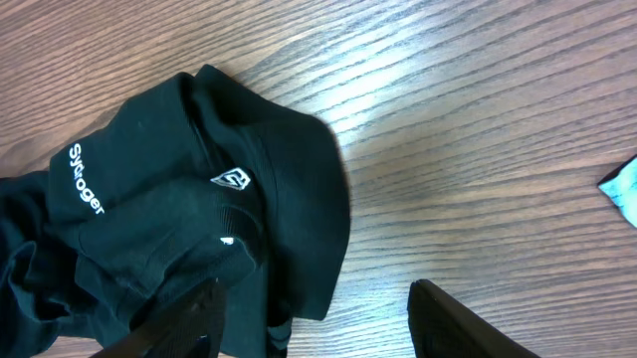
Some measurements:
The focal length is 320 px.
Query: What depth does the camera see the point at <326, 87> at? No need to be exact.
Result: 8 inches
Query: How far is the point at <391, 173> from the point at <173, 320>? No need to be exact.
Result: 7 inches
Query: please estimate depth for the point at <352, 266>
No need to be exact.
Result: 9 inches
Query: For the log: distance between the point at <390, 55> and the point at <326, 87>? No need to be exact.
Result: 2 inches
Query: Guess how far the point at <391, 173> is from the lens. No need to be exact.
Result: 9 inches
